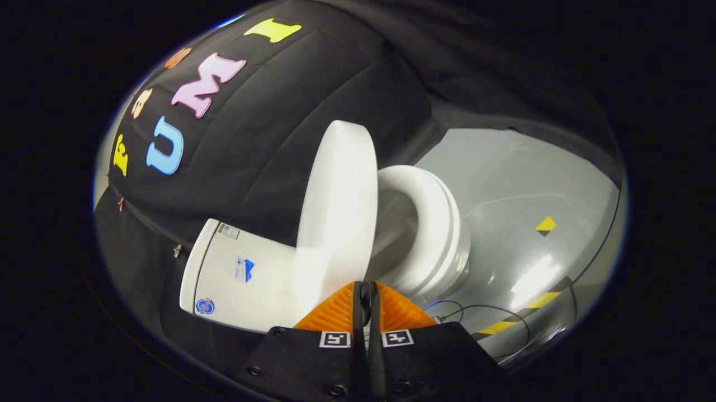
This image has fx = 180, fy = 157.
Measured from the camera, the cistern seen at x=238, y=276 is 13.4 inches away.
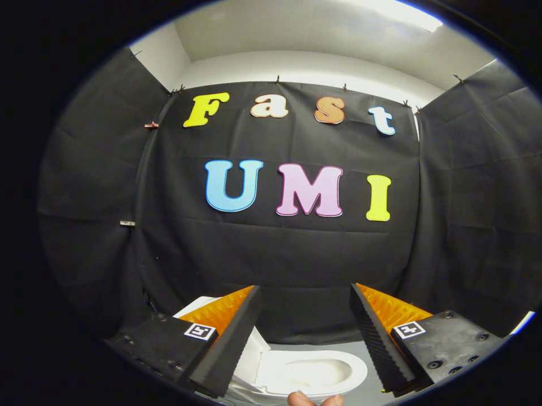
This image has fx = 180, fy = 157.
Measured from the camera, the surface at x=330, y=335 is 33.9 inches away.
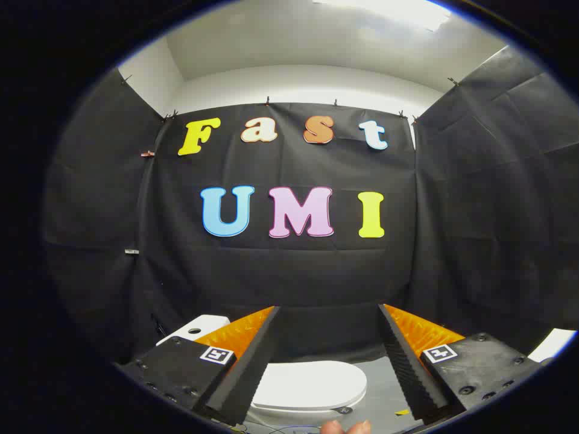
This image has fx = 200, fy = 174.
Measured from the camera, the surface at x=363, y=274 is 39.6 inches away.
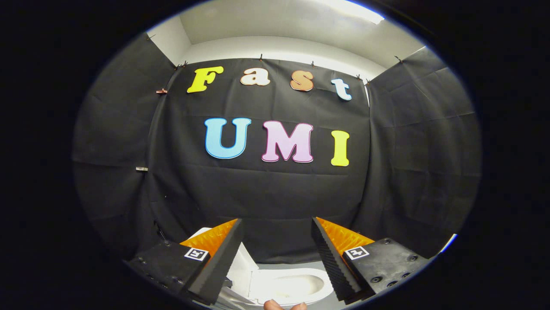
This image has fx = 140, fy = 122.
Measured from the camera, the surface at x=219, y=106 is 36.1 inches away.
